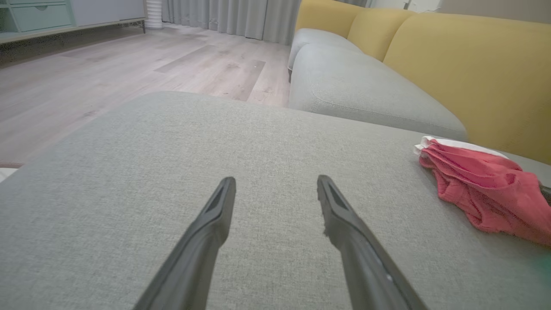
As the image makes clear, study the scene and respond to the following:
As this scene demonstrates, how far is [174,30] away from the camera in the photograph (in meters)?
2.892

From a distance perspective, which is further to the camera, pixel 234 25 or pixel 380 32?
pixel 234 25

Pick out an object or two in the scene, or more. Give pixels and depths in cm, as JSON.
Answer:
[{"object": "grey sofa seat", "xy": [353, 85], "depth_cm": 70.8}, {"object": "garment", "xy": [485, 187], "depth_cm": 22.9}]

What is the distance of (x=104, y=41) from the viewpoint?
1.949 metres

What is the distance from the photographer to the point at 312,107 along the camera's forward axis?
65.7 cm

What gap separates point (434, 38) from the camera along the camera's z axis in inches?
38.86

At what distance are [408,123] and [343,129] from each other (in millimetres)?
386

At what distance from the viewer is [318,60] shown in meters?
0.973

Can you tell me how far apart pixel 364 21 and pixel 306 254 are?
2.432 m

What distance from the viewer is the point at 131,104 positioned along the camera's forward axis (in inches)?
14.52

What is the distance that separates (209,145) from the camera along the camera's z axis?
0.932 feet

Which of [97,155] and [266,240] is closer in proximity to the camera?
[266,240]

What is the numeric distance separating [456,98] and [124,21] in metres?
2.905

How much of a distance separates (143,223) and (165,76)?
158.9 cm

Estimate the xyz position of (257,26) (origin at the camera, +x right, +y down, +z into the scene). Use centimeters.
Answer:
(-28.9, -221.1, 331.3)

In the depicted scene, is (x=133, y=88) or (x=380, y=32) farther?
(x=380, y=32)

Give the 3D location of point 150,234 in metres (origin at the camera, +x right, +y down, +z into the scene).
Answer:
(-0.108, 0.061, 0.179)

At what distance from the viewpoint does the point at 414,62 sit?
110.8 centimetres
